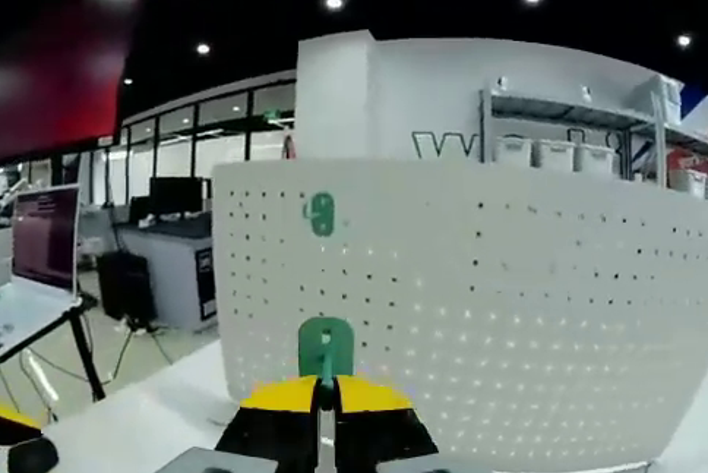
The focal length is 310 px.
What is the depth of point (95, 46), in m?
0.36
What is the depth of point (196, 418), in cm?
38.5
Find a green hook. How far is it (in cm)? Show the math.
Position in the image: (321, 214)
Edges: (319, 192), (319, 236)
Apparent size = 236 - 192 = 44 px
Physical size ≈ 4.6 cm
Depth = focal length * physical size / apparent size = 310 * 4.6 / 44 = 32.4 cm
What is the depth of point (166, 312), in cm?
216.2
